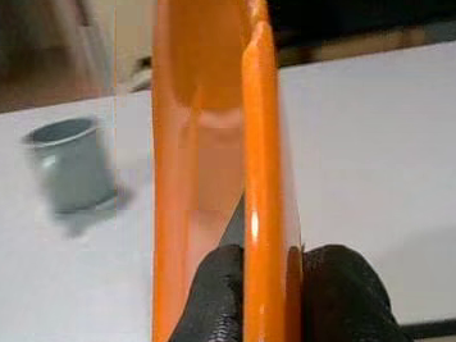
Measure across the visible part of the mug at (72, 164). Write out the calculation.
Real size ≈ 6.4 cm
Opposite edges: (40, 175), (104, 155)
Apparent size = √((104 − 40)² + (175 − 155)²) = 67 px
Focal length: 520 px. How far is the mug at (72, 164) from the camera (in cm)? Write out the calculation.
Depth = focal length × real size / apparent size = 520 × 6.4 / 67 = 49.7 cm
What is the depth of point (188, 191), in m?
0.195
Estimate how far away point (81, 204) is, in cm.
52.9
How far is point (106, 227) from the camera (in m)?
0.492
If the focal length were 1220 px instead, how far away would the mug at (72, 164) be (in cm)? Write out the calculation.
Depth = focal length × real size / apparent size = 1220 × 6.4 / 67 = 116.5 cm
